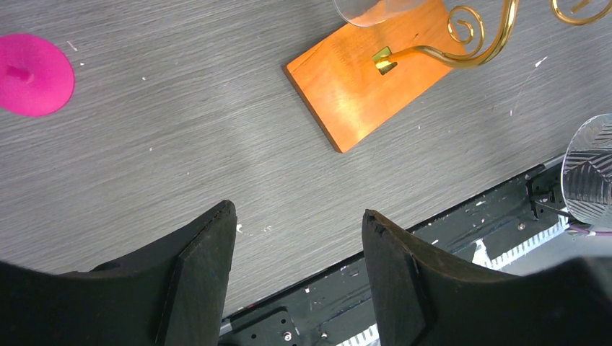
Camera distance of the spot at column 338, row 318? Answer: approx. 0.418 meters
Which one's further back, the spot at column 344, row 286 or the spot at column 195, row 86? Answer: the spot at column 344, row 286
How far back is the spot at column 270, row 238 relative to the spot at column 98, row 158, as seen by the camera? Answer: approx. 0.063 meters
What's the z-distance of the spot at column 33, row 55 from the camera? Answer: approx. 0.290 meters
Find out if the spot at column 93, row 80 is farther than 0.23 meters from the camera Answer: yep
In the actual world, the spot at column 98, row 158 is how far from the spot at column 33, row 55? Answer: approx. 0.108 meters
